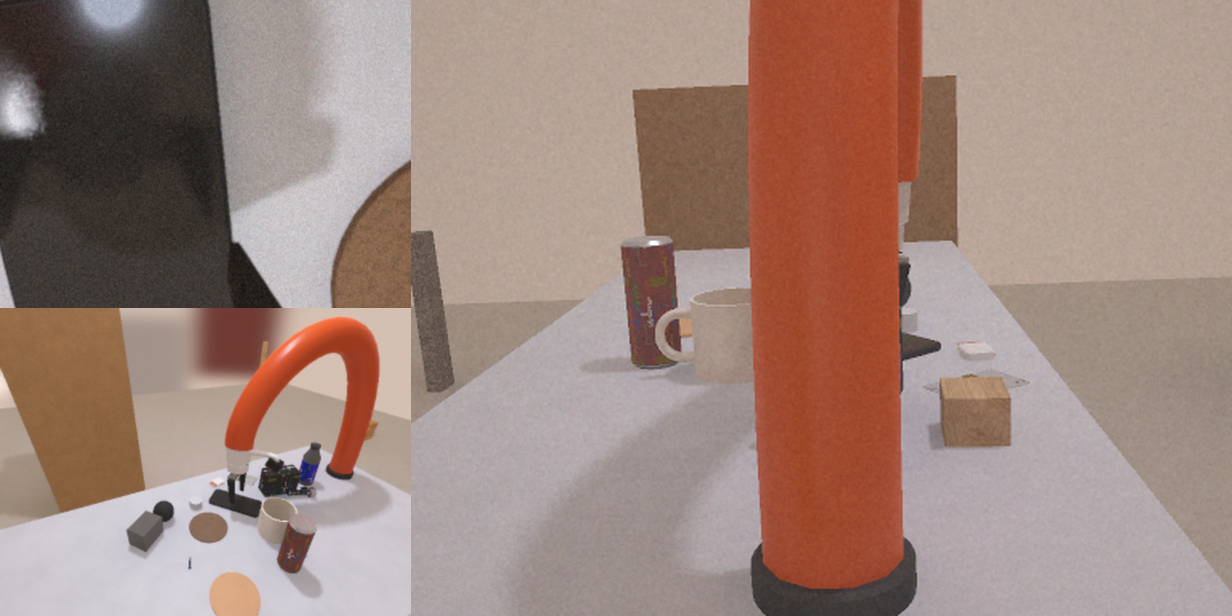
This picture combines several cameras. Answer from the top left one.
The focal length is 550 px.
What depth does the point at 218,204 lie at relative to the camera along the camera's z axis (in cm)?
17.0

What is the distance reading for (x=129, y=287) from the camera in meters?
0.176

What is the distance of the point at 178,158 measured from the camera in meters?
0.163

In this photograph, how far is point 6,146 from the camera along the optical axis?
15.3cm

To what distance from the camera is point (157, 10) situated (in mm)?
146
